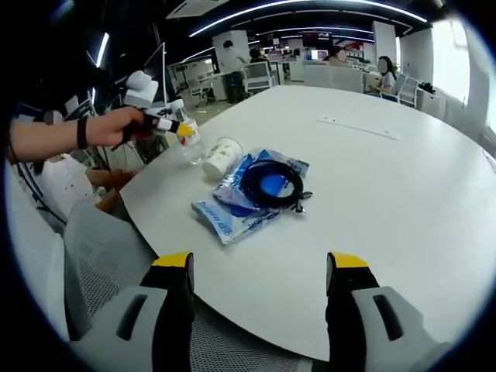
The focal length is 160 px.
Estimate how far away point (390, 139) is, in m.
0.38
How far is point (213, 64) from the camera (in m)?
3.69
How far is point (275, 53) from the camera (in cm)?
271.7
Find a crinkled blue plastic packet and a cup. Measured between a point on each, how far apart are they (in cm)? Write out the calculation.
Crinkled blue plastic packet: pixel (233, 216), depth ≈ 27.2 cm
Cup: pixel (226, 151), depth ≈ 34.1 cm
Difference across the image ≈ 12.5 cm
Depth difference = 34.1 − 27.2 = 6.9 cm
Distance = √(difference across the image² + depth difference²) = √(12.5² + 6.9²) = 14.3 cm
